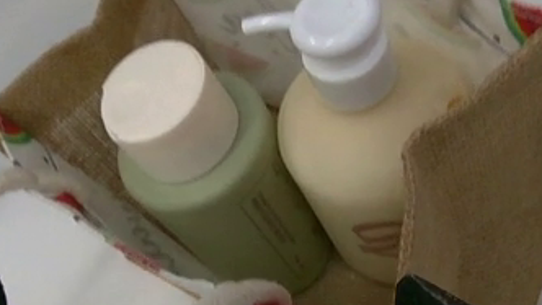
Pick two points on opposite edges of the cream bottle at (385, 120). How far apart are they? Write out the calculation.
Actual size ~ 7.5 cm
Edges: (286, 166), (466, 84)
Apparent size = sqrt((466 - 286)**2 + (166 - 84)**2) = 198 px
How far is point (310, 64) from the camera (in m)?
0.217
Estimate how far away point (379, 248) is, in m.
0.283
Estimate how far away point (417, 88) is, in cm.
23.2
